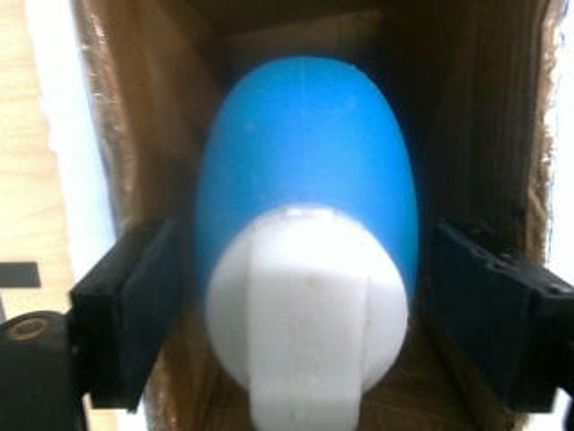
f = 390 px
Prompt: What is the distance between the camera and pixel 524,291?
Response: Approximately 68 millimeters

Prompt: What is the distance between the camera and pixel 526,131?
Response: Approximately 87 millimeters

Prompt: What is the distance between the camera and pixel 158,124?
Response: Approximately 113 millimeters

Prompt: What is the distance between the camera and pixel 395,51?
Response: Approximately 195 millimeters

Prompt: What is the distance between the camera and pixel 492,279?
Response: Approximately 75 millimeters

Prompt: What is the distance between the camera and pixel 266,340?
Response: Approximately 47 millimeters

